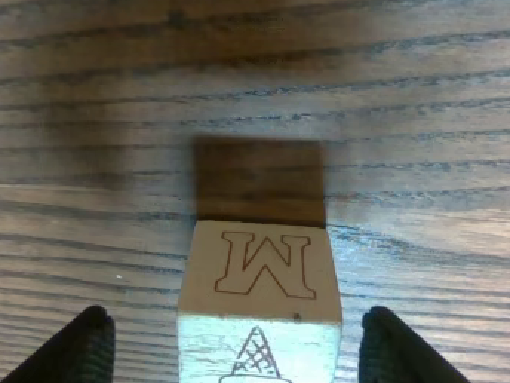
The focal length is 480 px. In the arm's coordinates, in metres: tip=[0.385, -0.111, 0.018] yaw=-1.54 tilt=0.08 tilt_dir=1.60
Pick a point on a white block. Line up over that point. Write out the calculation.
White block: at (260, 297)
Going straight down, the gripper lands at: (224, 333)
Offset right in the picture ≈ 0.006 m
Offset up in the picture ≈ 0.010 m
Picture right, in the arm's axes = (cos(yaw), sin(yaw)) = (cos(-1.54), sin(-1.54)) = (0.031, -1.000)
Picture up, in the arm's axes = (-sin(yaw), cos(yaw)) = (1.000, 0.031)
Move = offset right · picture right + offset up · picture up = 0.006 · (0.031, -1.000) + 0.010 · (1.000, 0.031) = (0.010, -0.006) m
Goal = tip + move = (0.385, -0.111) + (0.010, -0.006) = (0.395, -0.117) m
Distance to move = √(0.010² + (-0.006)²) = 0.012 m
Lined up before the move (within 0.02 m)? 0.012 < 0.02, so yes
